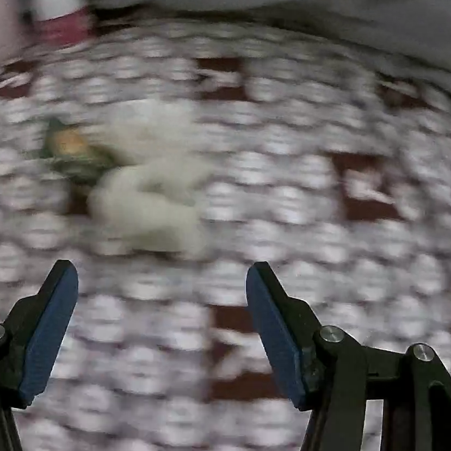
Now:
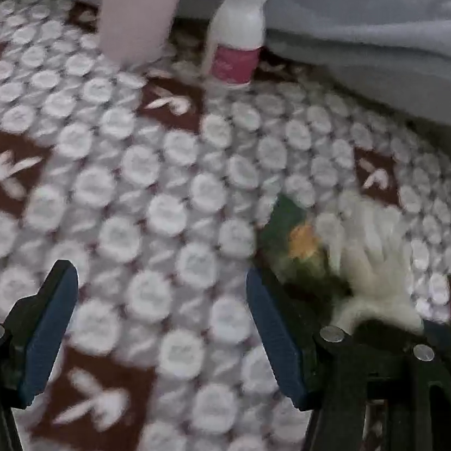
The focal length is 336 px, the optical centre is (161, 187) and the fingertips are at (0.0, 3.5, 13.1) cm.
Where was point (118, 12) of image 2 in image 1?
out of view
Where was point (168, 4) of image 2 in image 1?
[1, 7]
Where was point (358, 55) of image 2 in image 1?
out of view
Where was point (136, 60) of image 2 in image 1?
[1, 56]
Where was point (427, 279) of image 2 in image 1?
[292, 163]
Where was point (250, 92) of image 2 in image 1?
[88, 48]
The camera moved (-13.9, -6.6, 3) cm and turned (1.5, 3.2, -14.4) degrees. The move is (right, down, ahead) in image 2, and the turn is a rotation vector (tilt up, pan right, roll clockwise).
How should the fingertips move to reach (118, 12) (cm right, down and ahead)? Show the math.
Match in image 1: out of view, so can't triangulate
Depth: about 25.8 cm
Right of the camera: about -3.7 cm
Down from the camera: about -15.0 cm
From the fingertips = (right, down, depth) - fingertips = (-3.7, -15.0, 25.8) - (0.0, 3.5, 13.1) = (-3.7, -18.5, 12.7) cm
Is that point where the fingertips would close? no
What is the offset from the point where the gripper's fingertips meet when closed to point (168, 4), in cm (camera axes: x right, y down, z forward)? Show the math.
Match in image 1: (1, 7)
Lens distortion: too large to triangulate
Depth: about 25.3 cm
Right of the camera: about 0.6 cm
Down from the camera: about -15.4 cm
From the fingertips = (right, down, depth) - fingertips = (0.6, -15.4, 25.3) - (0.0, 3.5, 13.1) = (0.6, -18.9, 12.2) cm
Is that point where the fingertips would close? no
